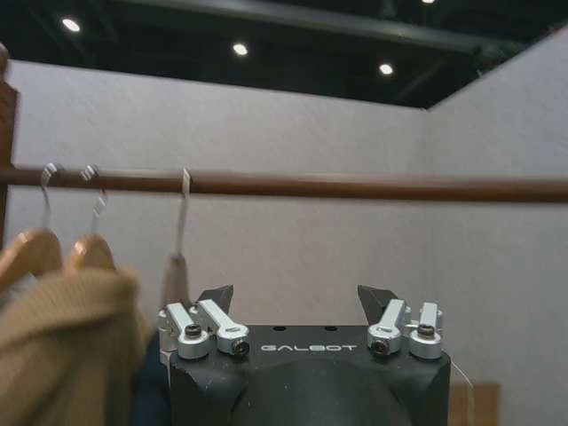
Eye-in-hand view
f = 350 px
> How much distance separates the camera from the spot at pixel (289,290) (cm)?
193.0
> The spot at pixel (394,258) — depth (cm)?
202.6
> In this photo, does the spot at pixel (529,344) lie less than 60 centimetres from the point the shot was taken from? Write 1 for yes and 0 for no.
0
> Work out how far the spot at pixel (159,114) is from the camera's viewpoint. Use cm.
186.7
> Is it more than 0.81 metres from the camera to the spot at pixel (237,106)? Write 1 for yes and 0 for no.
1
